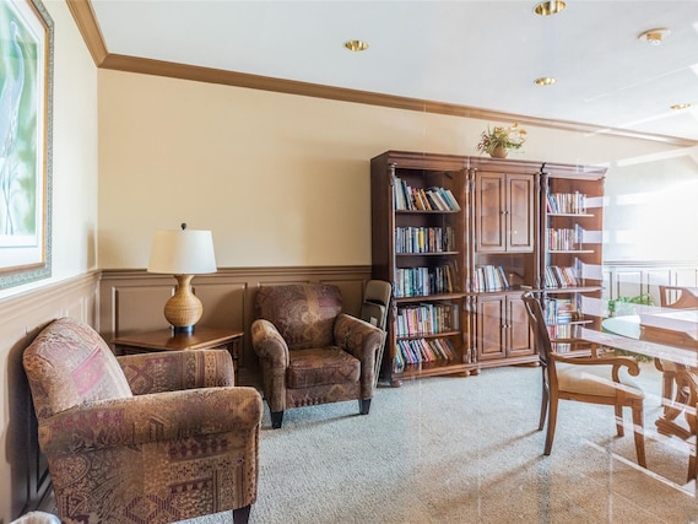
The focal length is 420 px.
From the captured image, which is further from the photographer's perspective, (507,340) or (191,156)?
(507,340)

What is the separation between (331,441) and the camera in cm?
258

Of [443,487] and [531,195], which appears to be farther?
[531,195]

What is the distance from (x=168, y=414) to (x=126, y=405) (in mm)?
143

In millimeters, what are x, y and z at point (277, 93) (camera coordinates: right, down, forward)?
(-590, -1401, 3526)

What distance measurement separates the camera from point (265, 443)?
256 cm

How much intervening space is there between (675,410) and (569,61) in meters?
2.51

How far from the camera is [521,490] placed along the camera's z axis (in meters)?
2.06

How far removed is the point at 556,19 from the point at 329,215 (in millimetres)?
2145

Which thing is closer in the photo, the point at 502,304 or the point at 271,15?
the point at 271,15

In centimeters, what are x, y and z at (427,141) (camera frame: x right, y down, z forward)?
(76, -116, 405)

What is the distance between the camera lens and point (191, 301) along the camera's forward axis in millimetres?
2904

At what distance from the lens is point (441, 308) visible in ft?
12.8

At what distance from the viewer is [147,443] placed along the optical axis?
151cm

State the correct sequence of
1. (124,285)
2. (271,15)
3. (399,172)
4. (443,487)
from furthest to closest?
(399,172)
(124,285)
(271,15)
(443,487)

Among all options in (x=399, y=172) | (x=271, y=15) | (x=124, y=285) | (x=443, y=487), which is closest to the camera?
(x=443, y=487)

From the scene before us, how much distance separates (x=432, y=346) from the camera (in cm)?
387

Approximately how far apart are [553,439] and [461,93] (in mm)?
2863

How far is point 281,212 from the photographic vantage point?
356cm

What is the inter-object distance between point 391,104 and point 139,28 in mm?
2095

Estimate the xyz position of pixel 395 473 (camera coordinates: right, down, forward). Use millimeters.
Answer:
(249, 1117, 2220)

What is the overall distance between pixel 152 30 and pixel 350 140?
5.54ft

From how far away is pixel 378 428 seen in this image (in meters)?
2.75
